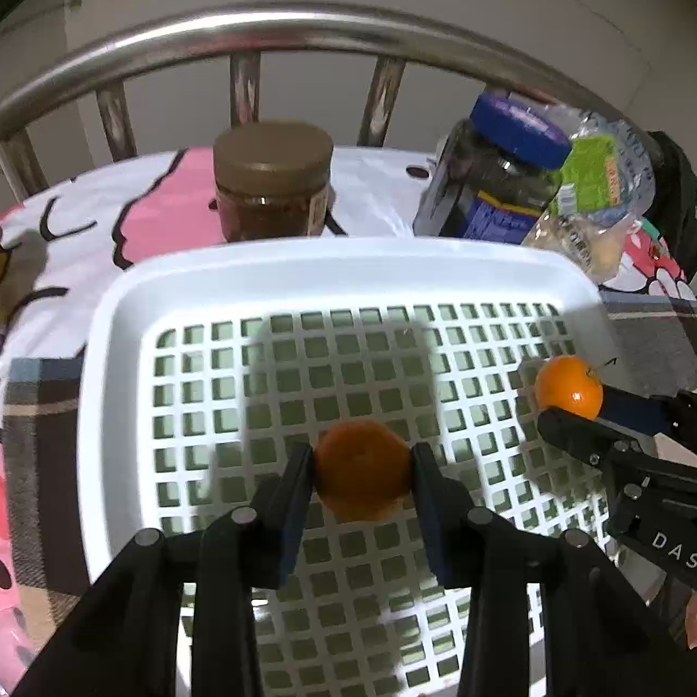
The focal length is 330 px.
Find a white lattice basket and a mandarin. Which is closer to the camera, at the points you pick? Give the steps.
White lattice basket: at (311, 265), depth ~ 15.8 cm
Mandarin: at (363, 471), depth ~ 10.1 cm
Compare the depths: 10.1 < 15.8
Closer to the camera: mandarin
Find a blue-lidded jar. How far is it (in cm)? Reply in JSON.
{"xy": [494, 168], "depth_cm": 14.6}
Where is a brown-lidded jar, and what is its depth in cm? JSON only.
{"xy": [271, 178], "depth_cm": 14.8}
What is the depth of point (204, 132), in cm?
25.6
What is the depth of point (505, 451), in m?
0.160
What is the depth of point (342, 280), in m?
0.170
